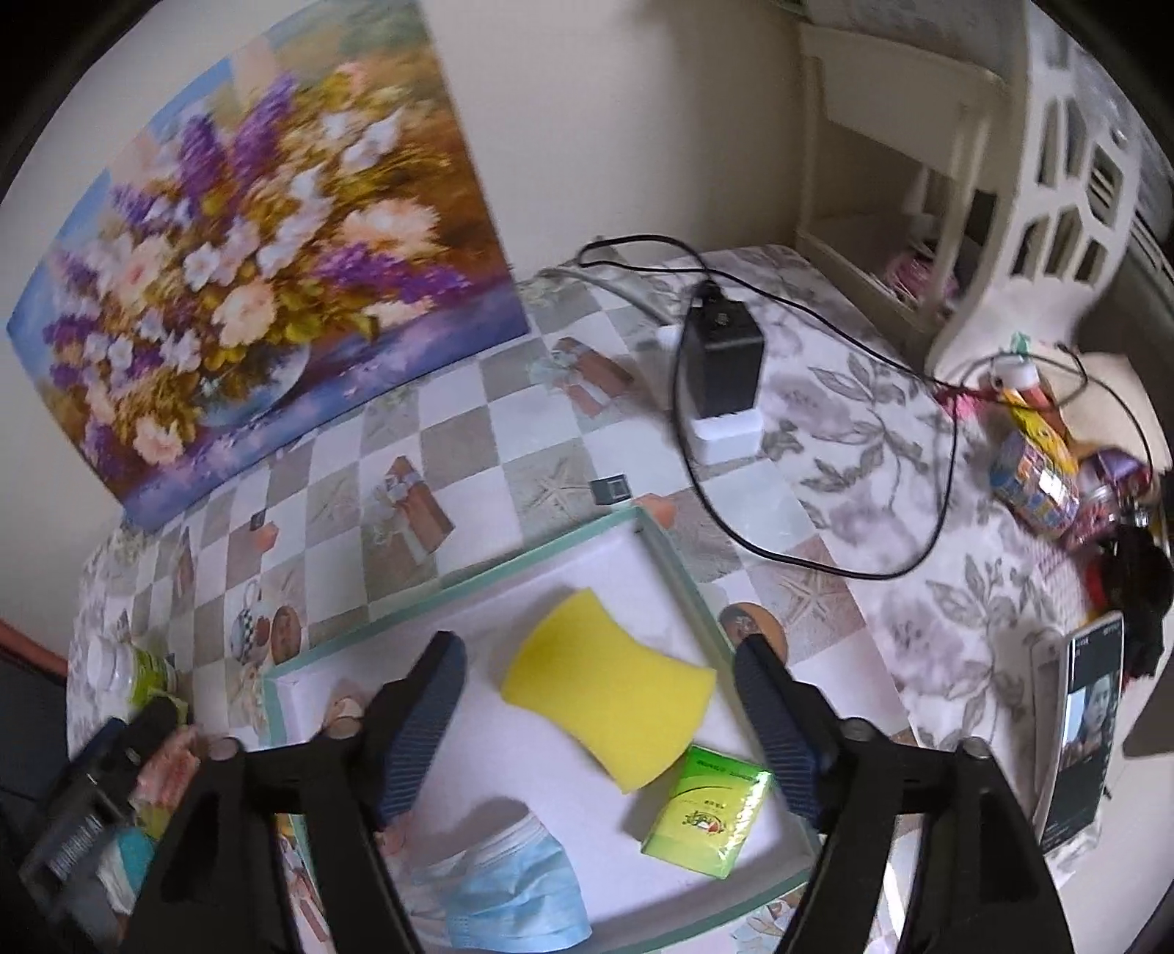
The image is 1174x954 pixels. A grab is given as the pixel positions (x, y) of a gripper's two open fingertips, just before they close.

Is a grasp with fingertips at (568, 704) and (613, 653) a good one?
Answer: No

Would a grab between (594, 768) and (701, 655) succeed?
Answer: Yes

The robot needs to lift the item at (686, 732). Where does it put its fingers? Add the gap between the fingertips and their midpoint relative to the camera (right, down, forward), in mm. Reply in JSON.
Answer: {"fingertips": [[566, 751], [655, 634]], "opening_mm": 82, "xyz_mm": [9, 96, 232]}

